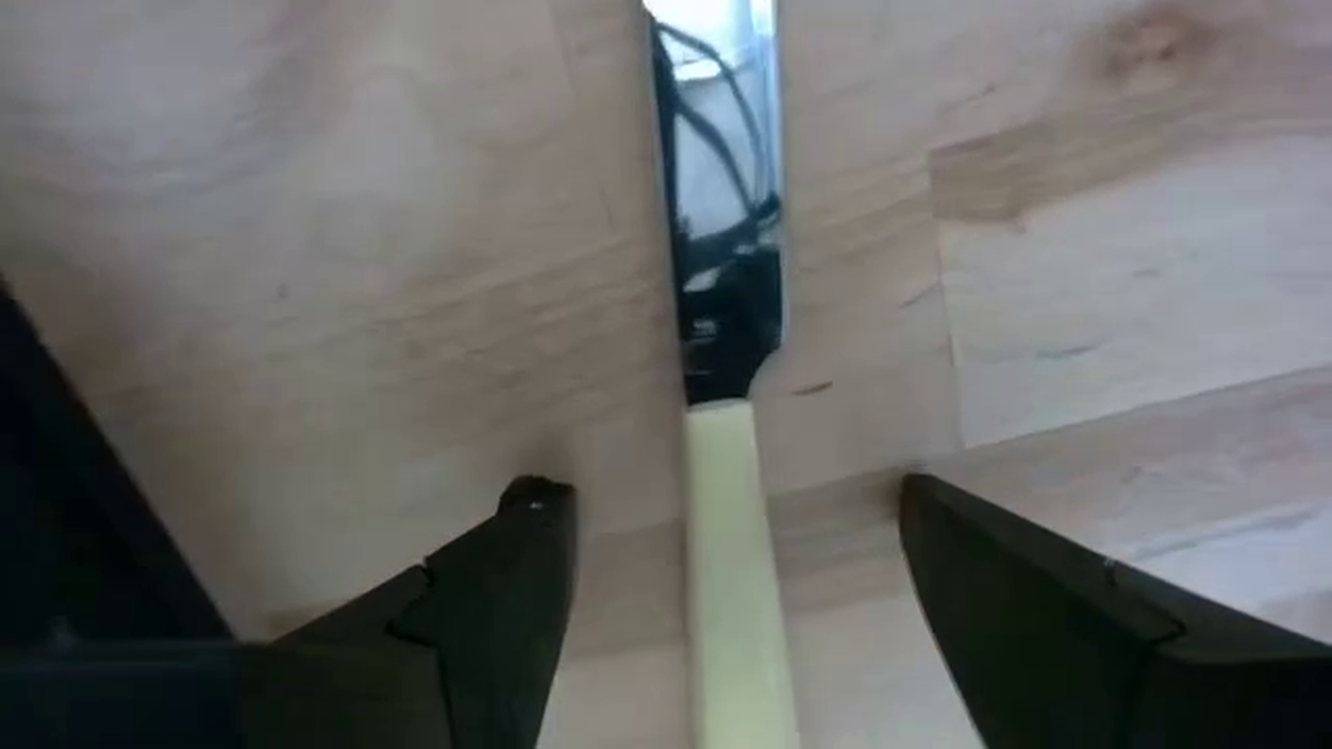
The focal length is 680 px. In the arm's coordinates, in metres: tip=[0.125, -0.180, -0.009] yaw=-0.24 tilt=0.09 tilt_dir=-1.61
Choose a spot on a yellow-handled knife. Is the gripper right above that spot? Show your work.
Yellow-handled knife: at (729, 562)
Spot straight below the gripper: (733, 498)
Error right in the picture ≈ 0.000 m
Error up in the picture ≈ -0.011 m
Picture right, in the arm's axes = (cos(yaw), sin(yaw)) = (cos(-0.24), sin(-0.24)) = (0.971, -0.238)
Picture up, in the arm's axes = (-sin(yaw), cos(yaw)) = (0.238, 0.971)
Move = error right × picture right + error up × picture up = 0.000 × (0.971, -0.238) + (-0.011) × (0.238, 0.971) = (-0.003, -0.011) m
New position = tip + move = (0.125, -0.180) + (-0.003, -0.011) = (0.122, -0.191) m
Length of the move = √((-0.003)² + (-0.011)²) = 0.011 m
Lined up (within 0.02 m)? 0.011 < 0.02, so yes
